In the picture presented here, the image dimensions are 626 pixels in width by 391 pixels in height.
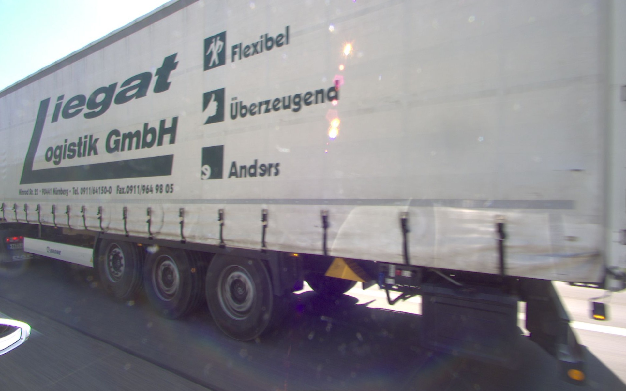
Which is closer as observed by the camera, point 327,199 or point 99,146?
point 327,199

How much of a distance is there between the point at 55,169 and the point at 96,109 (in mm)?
1758

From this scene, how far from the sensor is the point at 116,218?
4.78 meters

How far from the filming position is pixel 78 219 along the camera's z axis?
5430 millimetres

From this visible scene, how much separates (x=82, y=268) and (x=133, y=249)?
4008mm

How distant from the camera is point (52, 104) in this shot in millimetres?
6062

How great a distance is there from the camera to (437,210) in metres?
2.52

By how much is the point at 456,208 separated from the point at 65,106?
6722 mm

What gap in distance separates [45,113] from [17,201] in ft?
7.00

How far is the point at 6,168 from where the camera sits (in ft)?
24.1

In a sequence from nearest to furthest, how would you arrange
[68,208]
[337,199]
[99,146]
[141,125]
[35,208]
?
[337,199]
[141,125]
[99,146]
[68,208]
[35,208]

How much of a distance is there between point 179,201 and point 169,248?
0.99 m

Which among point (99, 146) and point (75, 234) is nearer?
point (99, 146)

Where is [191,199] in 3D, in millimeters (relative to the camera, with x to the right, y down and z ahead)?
(-1459, -20, 3836)

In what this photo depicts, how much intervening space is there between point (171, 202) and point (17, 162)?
18.1 feet

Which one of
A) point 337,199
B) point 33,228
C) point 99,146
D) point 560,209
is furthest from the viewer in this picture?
point 33,228

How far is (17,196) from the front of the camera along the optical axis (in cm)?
687

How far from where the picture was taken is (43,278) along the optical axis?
21.2 feet

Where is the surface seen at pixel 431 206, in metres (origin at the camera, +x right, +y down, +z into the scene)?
(0.87, 0.04, 2.34)

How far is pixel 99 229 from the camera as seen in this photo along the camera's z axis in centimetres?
507

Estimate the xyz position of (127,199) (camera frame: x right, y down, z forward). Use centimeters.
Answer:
(-265, -3, 458)

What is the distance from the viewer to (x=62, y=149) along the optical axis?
5736mm

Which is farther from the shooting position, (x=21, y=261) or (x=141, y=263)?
(x=21, y=261)
